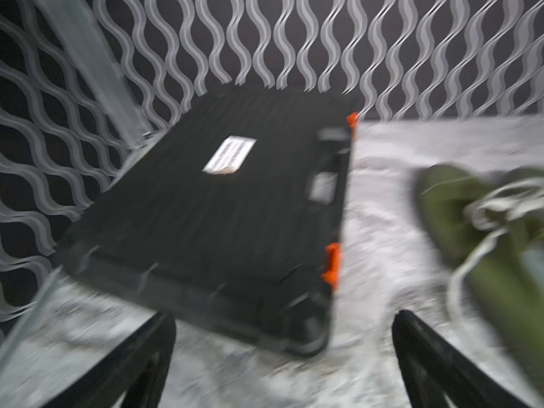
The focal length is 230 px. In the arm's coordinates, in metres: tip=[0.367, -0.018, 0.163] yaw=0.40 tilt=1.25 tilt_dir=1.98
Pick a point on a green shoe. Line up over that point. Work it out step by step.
Green shoe: pixel (516, 235)
Going straight down, the gripper lands at: (292, 386)
Offset right in the image: about 0.205 m
Offset up in the image: about 0.090 m
Image right, in the arm's axes = (cos(yaw), sin(yaw)) = (cos(0.40), sin(0.40)) = (0.921, 0.389)
Image up, in the arm's axes = (-sin(yaw), cos(yaw)) = (-0.389, 0.921)
Move = offset right * image right + offset up * image up = 0.205 * (0.921, 0.389) + 0.090 * (-0.389, 0.921) = (0.154, 0.163) m
New position = tip + move = (0.367, -0.018) + (0.154, 0.163) = (0.521, 0.145) m
Distance to move = sqrt(0.154^2 + 0.163^2) = 0.224 m
Lined up to begin with (within 0.02 m)? 0.224 >= 0.02, so no
